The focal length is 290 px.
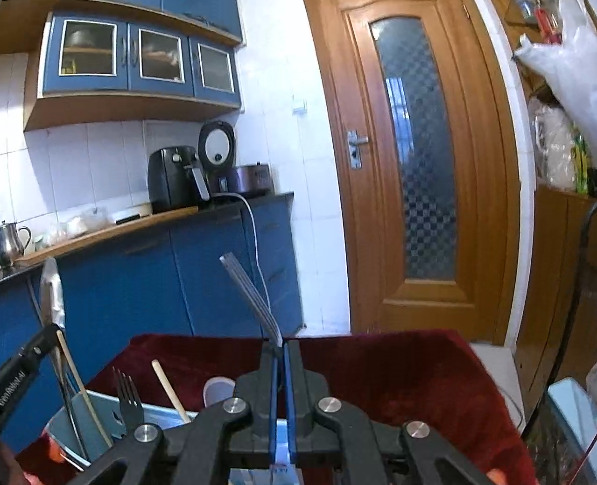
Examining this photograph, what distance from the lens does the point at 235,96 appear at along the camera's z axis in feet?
4.682

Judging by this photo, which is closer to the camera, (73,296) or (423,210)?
(73,296)

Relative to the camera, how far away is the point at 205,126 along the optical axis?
1330 mm

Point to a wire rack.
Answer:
[579, 295]

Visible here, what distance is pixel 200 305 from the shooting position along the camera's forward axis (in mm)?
942

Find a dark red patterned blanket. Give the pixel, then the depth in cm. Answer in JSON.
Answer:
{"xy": [394, 372], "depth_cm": 31.7}

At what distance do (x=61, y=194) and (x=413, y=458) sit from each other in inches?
51.89

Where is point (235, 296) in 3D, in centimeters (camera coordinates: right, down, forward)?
(-25.1, 21.6, 111.9)

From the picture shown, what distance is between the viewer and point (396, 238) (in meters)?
1.285

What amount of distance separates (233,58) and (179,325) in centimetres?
146.0

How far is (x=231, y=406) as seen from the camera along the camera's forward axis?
0.234 feet

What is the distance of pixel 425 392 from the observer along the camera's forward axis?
0.269m

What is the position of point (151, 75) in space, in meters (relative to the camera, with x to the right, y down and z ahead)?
(-0.586, -0.722, 0.936)

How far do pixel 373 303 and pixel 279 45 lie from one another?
146.5 centimetres

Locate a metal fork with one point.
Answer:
[251, 298]

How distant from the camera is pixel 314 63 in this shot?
4.094 feet

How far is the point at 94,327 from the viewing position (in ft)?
1.915

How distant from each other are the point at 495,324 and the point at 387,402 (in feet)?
4.074

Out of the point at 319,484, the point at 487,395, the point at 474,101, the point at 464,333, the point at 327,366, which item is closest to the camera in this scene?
the point at 319,484

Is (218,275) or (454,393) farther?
(218,275)

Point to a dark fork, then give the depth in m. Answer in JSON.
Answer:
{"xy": [129, 403], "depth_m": 0.150}
